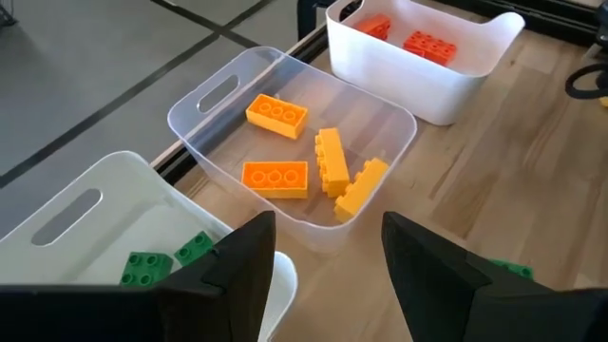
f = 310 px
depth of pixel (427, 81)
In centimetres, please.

about 32.4cm

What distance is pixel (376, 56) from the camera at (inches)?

about 13.6in

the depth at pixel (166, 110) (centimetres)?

about 161.5cm

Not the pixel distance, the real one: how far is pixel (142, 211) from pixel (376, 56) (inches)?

about 11.8in

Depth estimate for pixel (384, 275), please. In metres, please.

about 0.276m

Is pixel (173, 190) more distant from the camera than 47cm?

no

